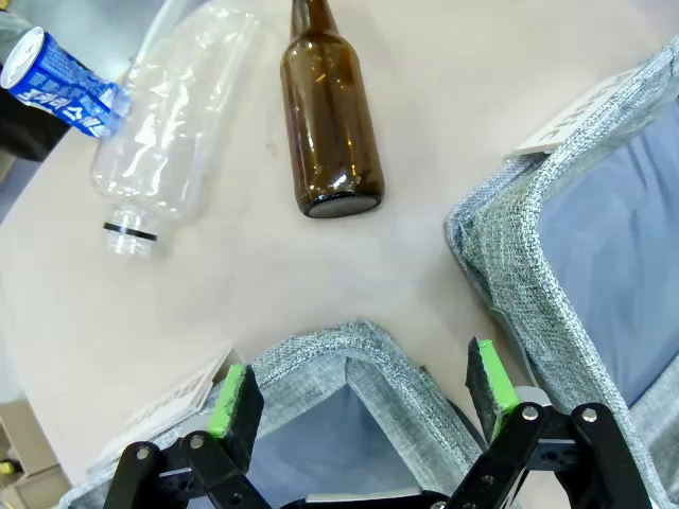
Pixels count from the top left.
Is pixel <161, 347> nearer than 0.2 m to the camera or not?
no
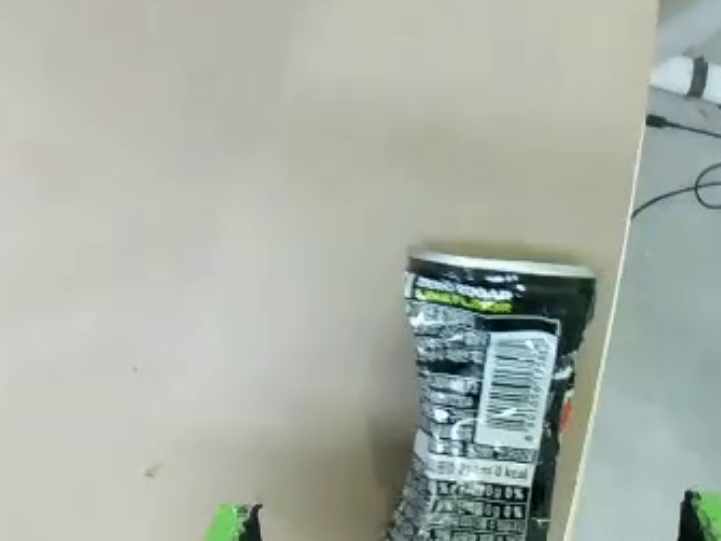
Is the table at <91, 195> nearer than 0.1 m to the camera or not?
no
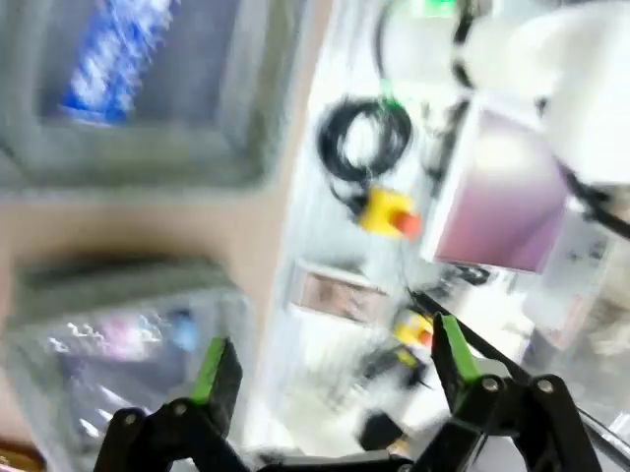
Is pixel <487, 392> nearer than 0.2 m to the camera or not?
yes
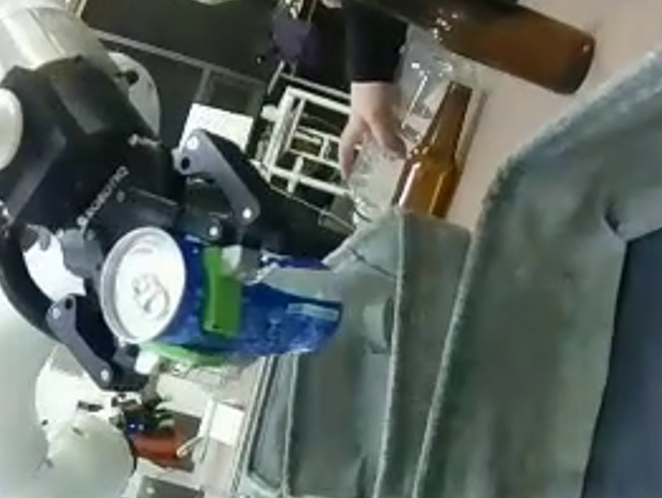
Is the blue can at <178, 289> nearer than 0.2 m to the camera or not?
no
